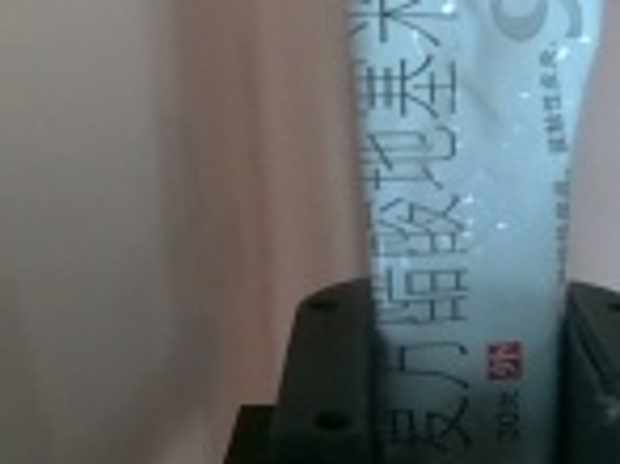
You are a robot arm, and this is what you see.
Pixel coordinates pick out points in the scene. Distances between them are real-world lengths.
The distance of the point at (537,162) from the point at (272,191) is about 9.2 cm.
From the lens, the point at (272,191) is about 17.5 cm away.
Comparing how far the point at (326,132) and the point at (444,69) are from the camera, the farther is the point at (326,132).
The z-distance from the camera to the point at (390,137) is 8.7 cm.
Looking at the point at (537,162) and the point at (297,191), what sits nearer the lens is the point at (537,162).
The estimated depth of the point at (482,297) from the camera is 8.9 cm.
